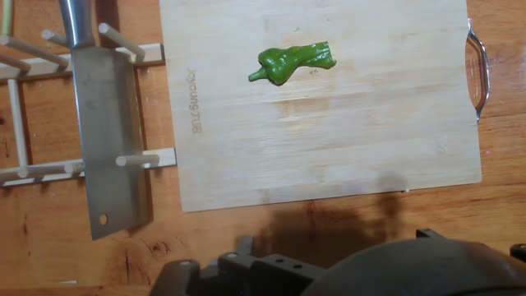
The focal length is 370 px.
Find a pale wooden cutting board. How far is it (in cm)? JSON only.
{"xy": [362, 130], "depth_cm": 41.0}
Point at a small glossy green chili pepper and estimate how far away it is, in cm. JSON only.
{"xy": [280, 61], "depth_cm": 38.9}
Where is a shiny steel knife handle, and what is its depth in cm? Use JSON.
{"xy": [74, 21], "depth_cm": 32.8}
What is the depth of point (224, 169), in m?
0.414
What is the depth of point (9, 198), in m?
0.429
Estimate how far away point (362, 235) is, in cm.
42.3
